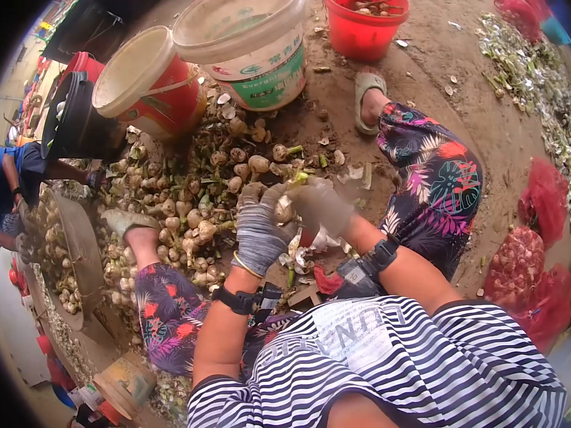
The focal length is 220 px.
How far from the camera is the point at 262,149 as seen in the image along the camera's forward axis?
66.2 cm

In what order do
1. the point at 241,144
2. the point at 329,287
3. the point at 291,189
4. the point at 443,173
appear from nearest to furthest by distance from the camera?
the point at 443,173, the point at 291,189, the point at 329,287, the point at 241,144

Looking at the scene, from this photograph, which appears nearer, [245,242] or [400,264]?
[400,264]

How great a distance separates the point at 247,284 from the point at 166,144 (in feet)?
2.266

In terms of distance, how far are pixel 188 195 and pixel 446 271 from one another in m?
0.723

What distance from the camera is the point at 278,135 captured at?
66.1cm

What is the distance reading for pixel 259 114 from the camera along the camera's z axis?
668 millimetres

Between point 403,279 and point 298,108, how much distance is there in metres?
0.582

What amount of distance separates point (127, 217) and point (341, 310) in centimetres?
69.5

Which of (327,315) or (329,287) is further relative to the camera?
(329,287)

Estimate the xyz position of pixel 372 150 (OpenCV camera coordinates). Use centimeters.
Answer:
(26.3, -19.9, 62.2)

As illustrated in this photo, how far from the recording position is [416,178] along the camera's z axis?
305 mm

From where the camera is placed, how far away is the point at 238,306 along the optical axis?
1.012 feet

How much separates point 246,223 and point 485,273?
2.947ft

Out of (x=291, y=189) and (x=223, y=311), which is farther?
(x=291, y=189)

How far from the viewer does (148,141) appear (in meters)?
0.771

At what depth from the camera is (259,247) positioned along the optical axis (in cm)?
32.5

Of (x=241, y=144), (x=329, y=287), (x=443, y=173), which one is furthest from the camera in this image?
(x=241, y=144)

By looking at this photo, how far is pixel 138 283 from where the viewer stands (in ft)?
1.592

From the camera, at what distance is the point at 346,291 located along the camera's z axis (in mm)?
391

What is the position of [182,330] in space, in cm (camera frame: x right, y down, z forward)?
(-24.3, 26.1, 41.0)

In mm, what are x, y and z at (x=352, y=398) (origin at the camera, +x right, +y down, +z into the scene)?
(50, 151, 126)

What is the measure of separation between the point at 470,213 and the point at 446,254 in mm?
75
